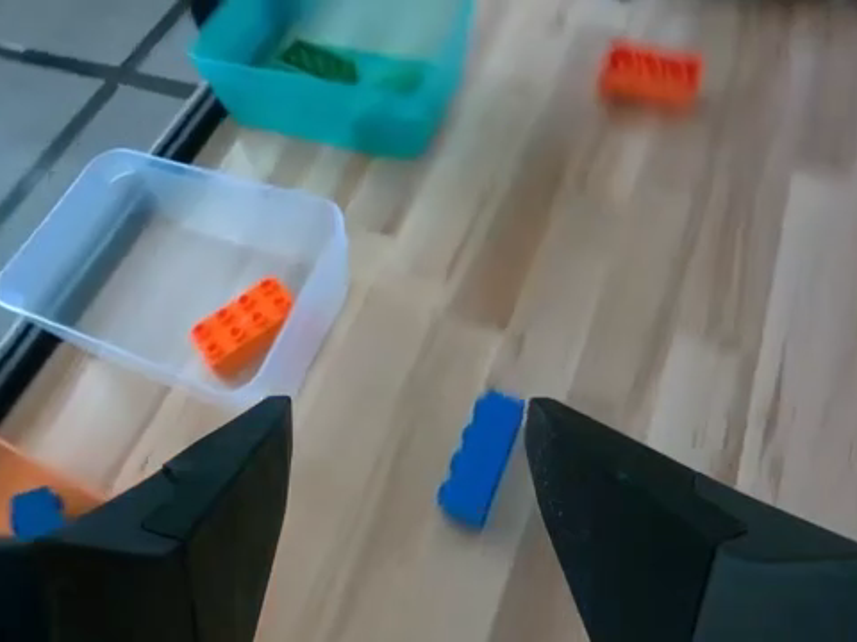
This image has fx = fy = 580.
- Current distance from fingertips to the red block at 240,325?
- I'd put it at 25.7 centimeters.
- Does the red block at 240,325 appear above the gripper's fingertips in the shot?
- Yes.
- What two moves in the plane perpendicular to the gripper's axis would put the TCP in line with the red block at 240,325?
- Aligning the claw with the red block at 240,325 in the gripper frame takes 8.8 centimeters to the left and 6.4 centimeters down.
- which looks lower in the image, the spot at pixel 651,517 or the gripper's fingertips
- In the image, the spot at pixel 651,517 appears lower than the gripper's fingertips.
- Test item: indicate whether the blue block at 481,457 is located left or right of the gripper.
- Right, that's it.
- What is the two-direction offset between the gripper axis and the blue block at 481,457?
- It's 4.5 centimeters to the right and 10.0 centimeters down.
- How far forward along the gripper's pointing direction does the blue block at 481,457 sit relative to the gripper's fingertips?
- I'd say 14.6 centimeters.
